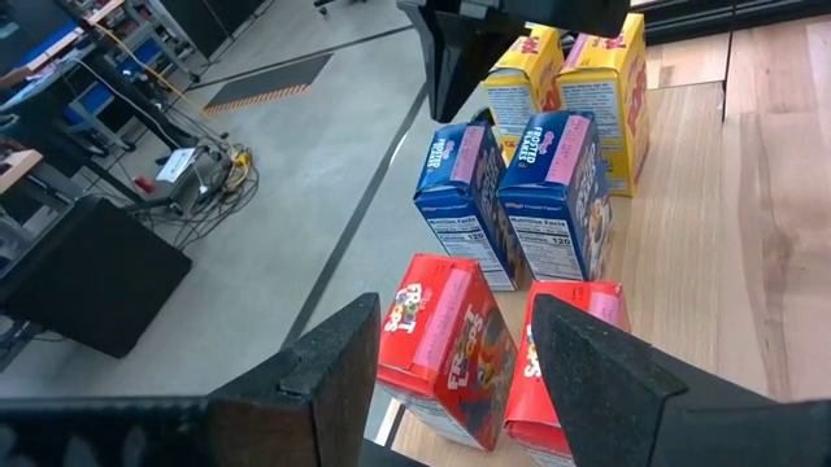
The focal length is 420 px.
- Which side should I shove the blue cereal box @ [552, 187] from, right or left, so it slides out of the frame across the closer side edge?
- Left
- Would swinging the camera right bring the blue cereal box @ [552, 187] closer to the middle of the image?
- Yes
